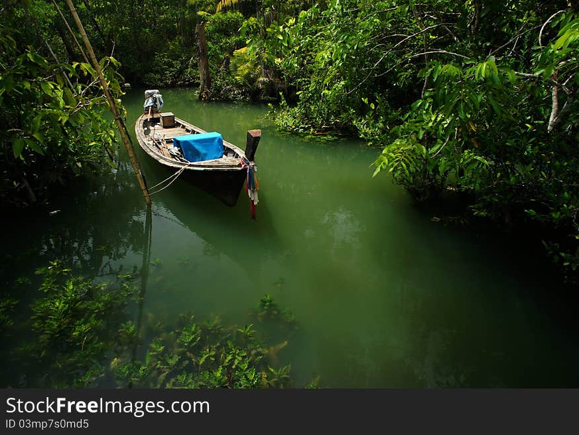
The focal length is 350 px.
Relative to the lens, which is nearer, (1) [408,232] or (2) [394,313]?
(2) [394,313]

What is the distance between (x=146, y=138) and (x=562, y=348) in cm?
860

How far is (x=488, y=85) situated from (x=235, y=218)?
4.43 metres

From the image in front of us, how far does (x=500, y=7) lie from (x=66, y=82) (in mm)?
5482

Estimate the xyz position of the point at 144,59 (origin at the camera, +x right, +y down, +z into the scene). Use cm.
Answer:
(-945, -1032, 2291)

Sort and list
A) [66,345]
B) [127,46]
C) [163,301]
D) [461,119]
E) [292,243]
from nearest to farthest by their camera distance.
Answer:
[461,119] < [66,345] < [163,301] < [292,243] < [127,46]

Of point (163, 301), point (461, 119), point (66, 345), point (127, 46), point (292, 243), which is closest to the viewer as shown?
point (461, 119)

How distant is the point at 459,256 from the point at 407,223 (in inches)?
46.1

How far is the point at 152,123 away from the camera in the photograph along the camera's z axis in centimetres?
1100

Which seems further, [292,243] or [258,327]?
[292,243]

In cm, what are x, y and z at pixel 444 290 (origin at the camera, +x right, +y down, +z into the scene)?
(205, 96, 461)

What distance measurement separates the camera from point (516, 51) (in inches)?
188

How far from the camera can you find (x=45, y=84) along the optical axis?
12.0 feet

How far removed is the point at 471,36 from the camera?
15.6 ft

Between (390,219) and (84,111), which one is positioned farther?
(390,219)

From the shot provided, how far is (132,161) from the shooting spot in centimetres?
588

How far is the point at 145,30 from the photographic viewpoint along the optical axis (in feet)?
73.6

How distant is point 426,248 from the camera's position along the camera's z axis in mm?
5481

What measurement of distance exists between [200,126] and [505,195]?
10667 mm

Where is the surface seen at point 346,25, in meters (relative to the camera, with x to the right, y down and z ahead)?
(0.94, -3.16, 5.76)

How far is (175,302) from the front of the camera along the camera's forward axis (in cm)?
435

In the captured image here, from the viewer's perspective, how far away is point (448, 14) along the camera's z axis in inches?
211

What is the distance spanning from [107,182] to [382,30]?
6.36 m
